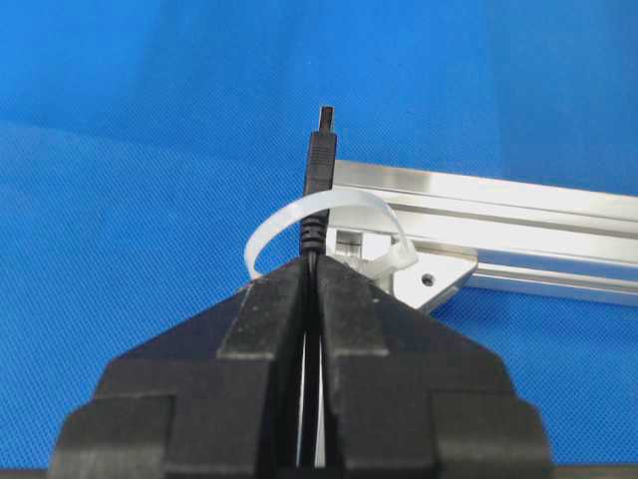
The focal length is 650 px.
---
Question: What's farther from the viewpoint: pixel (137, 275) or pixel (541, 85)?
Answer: Pixel (541, 85).

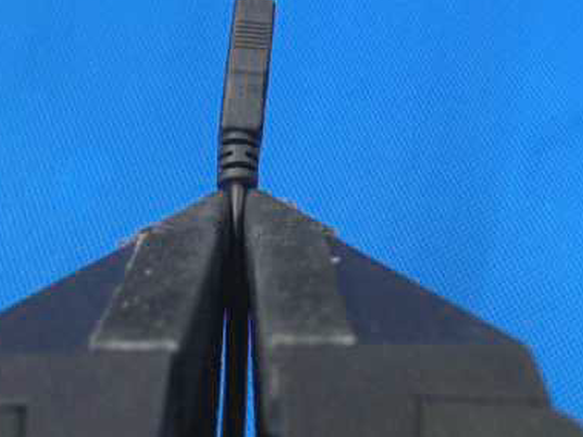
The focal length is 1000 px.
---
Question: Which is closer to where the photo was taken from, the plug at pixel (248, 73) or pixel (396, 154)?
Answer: The plug at pixel (248, 73).

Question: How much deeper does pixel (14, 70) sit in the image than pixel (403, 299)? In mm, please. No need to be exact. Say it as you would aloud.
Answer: One hundred fifty-three millimetres.

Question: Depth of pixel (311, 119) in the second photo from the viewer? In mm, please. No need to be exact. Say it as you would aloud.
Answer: Two hundred sixty-two millimetres.

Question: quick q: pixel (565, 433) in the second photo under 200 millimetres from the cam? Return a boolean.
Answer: True

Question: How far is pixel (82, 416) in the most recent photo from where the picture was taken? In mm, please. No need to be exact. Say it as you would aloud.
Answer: Eighty-two millimetres.

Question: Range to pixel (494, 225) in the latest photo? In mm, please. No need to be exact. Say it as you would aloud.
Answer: Two hundred fifty-three millimetres.

